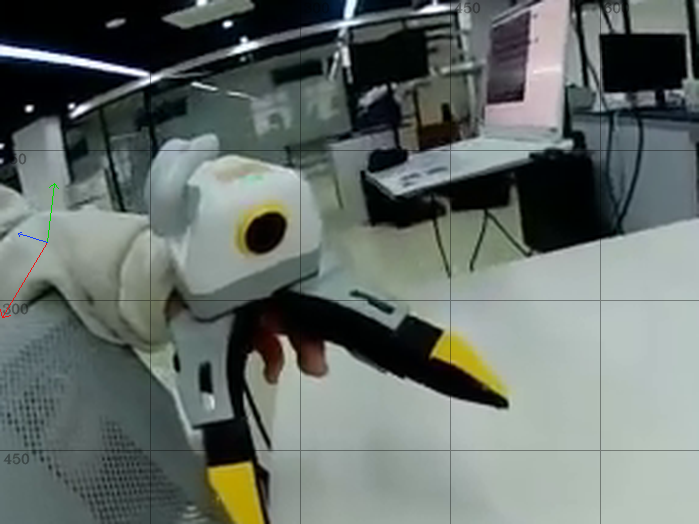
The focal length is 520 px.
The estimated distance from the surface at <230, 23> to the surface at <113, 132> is 66 in.
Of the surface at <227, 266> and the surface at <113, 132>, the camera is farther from the surface at <113, 132>.
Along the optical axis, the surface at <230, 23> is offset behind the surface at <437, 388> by 189 in.
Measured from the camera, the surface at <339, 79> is 197 in away.
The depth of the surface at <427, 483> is 12 in.
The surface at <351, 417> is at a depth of 15 in.
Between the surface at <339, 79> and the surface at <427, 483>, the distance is 201 in.
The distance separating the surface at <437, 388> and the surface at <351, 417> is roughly 6 in.
